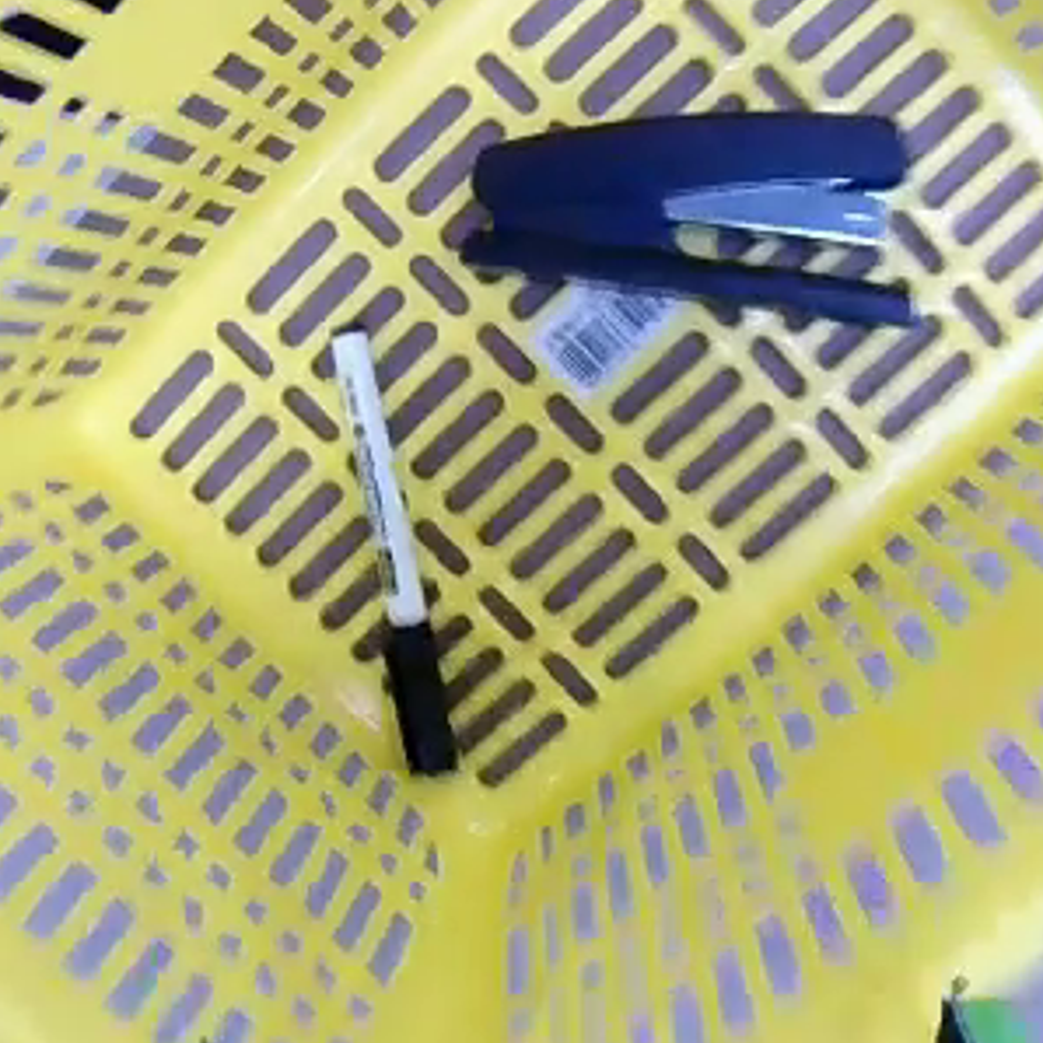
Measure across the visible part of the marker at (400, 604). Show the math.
Actual size ≈ 13.3 cm
Opposite edges: (346, 330), (434, 773)
Size in pixels = √((434 − 346)² + (773 − 330)²) = 452 px
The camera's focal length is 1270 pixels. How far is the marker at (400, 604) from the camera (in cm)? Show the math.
Distance from the camera = focal length × actual size / size in pixels = 1270 × 13.3 / 452 = 37.4 cm
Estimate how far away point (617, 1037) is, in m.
0.267
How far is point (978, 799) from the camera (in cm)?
22.9
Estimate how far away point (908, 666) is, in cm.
28.5
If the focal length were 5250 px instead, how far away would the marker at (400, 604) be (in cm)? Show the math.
Distance from the camera = focal length × actual size / size in pixels = 5250 × 13.3 / 452 = 154.5 cm
